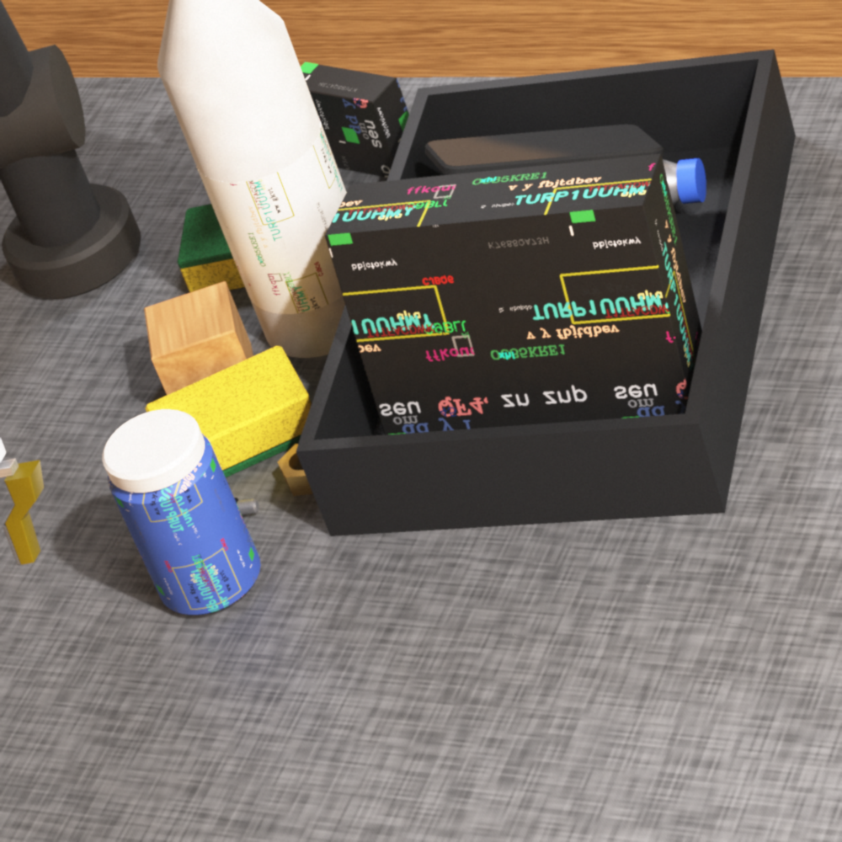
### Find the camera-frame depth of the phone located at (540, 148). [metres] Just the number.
2.1

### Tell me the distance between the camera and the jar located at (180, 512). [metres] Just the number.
1.9

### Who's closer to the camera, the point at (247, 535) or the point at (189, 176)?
point at (247, 535)

